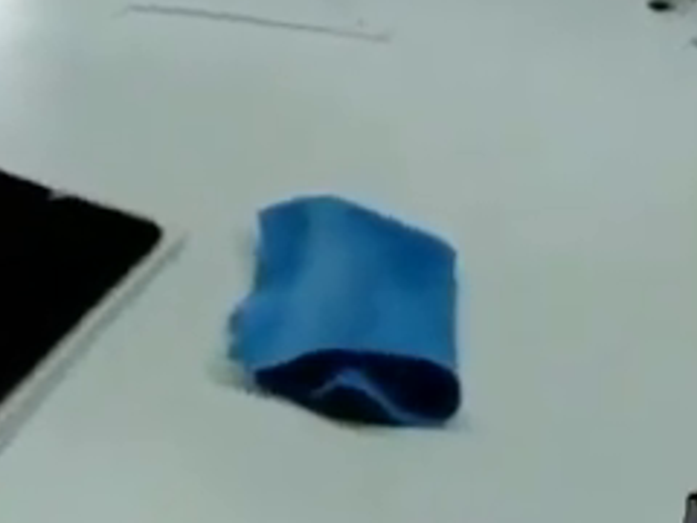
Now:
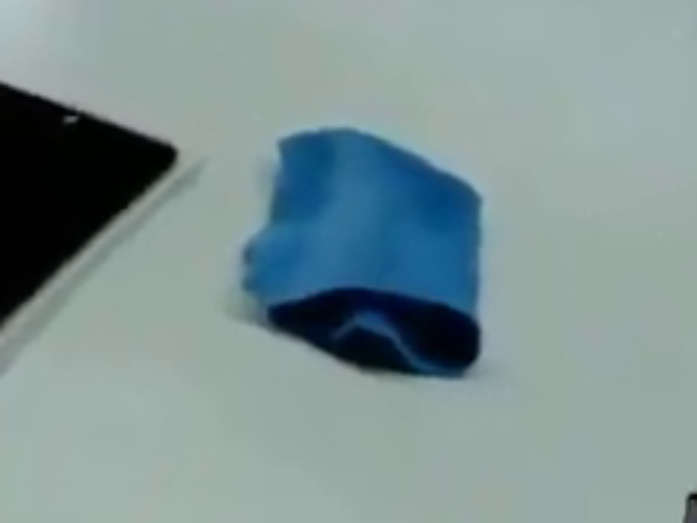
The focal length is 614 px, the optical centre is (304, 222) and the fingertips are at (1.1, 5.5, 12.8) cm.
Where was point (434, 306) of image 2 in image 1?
[413, 361]
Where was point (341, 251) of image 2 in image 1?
[321, 314]
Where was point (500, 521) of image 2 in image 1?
out of view
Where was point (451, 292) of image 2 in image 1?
[429, 346]
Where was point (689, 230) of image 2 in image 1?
[663, 262]
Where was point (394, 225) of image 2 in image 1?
[370, 285]
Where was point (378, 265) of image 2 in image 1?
[358, 326]
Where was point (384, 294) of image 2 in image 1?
[365, 353]
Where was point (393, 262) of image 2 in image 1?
[372, 322]
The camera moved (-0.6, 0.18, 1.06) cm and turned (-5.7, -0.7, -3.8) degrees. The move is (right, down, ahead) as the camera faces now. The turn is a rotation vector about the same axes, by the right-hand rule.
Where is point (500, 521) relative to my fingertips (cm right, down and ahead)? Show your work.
Match in image 1: out of view, so can't triangulate
Depth ≈ 16.2 cm
Right of the camera ≈ 5.9 cm
Down from the camera ≈ 9.0 cm
Offset = (right, down, depth) - fingertips = (5.9, 9.0, 16.2) - (1.1, 5.5, 12.8) = (4.8, 3.5, 3.4) cm
Would the fingertips close on that exact spot? no
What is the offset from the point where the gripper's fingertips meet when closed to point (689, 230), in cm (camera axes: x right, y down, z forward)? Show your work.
Match in image 1: (663, 262)
Lens distortion: too large to triangulate
Depth ≈ 27.0 cm
Right of the camera ≈ 19.7 cm
Down from the camera ≈ 0.5 cm
Offset = (right, down, depth) - fingertips = (19.7, 0.5, 27.0) - (1.1, 5.5, 12.8) = (18.6, -5.0, 14.2) cm
Would the fingertips close on that exact spot? no
